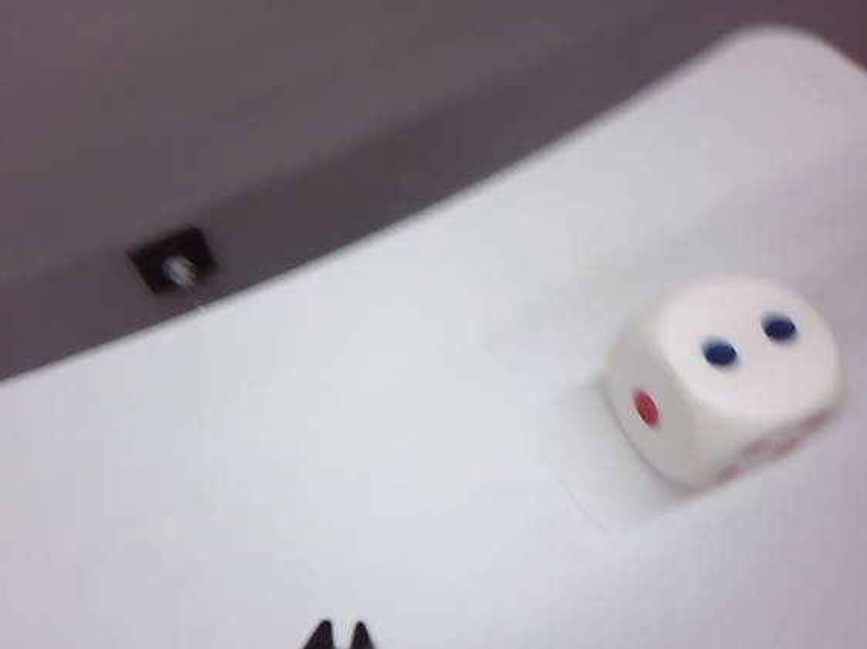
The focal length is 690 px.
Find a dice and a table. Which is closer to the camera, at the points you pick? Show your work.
Dice: at (726, 384), depth ~ 30.4 cm
Table: at (287, 493), depth ~ 37.5 cm
Depths: 30.4 < 37.5
Closer to the camera: dice
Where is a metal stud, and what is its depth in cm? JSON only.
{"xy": [177, 263], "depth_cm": 86.7}
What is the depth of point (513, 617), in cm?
33.7
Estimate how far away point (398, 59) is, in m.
0.787
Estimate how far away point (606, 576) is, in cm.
34.5
